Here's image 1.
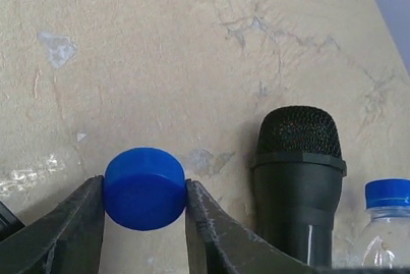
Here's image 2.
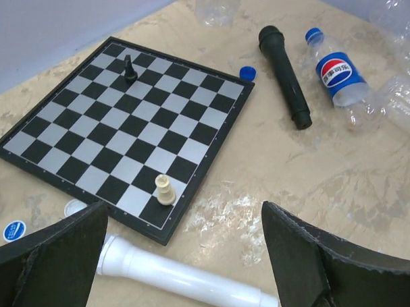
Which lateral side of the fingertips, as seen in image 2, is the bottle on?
right
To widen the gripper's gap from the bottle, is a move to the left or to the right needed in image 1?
left
